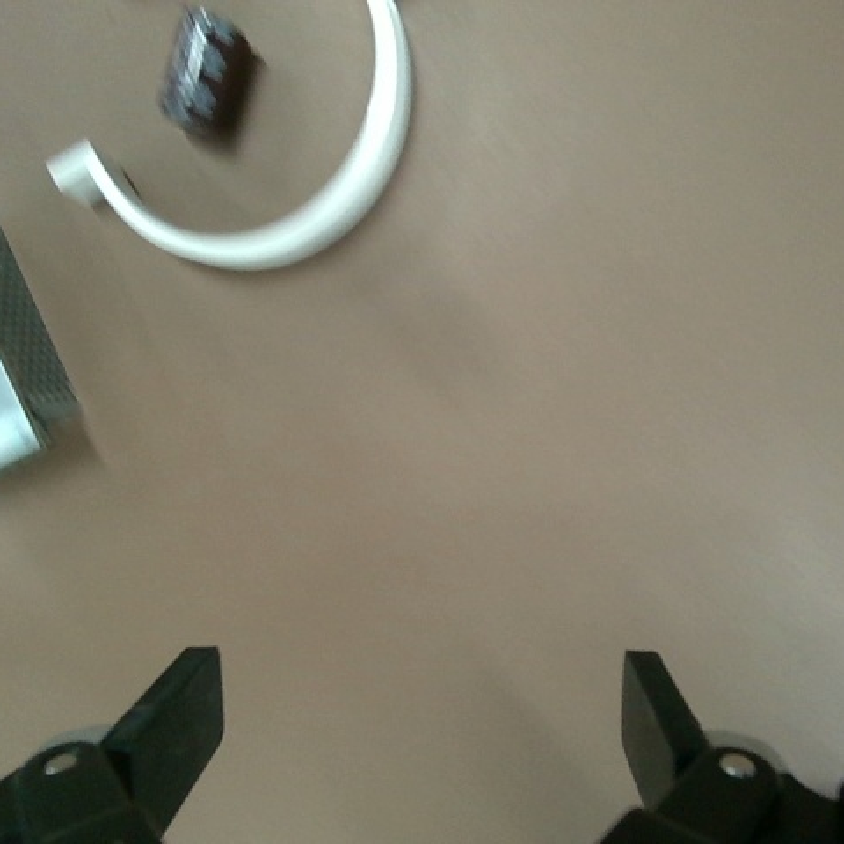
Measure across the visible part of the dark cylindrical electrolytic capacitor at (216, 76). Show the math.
True span ≈ 3.5 cm
Endpoints: (171, 62), (246, 86)
Apparent span = √((246 − 171)² + (86 − 62)²) = 79 px
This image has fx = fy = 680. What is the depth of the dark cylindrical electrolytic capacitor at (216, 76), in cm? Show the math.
Depth = focal length × true span ÷ apparent span = 680 × 3.5 ÷ 79 = 30.1 cm
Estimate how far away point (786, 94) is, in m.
0.287
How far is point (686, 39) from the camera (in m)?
0.291
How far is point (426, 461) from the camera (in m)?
0.331
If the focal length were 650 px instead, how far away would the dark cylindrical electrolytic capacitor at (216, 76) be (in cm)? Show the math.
Depth = focal length × true span ÷ apparent span = 650 × 3.5 ÷ 79 = 28.8 cm
